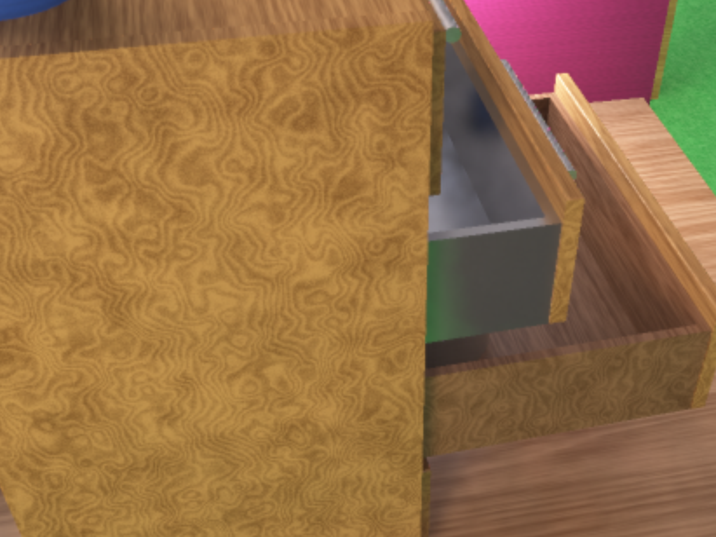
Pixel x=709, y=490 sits 33.6 in from the camera.
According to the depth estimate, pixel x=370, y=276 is 22.8 in from the camera.
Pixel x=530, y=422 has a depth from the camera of 28.6 in.
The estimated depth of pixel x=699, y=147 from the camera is 109.4 in.
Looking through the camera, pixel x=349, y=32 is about 18.8 in away.
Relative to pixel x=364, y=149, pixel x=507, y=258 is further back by 3.8 in.
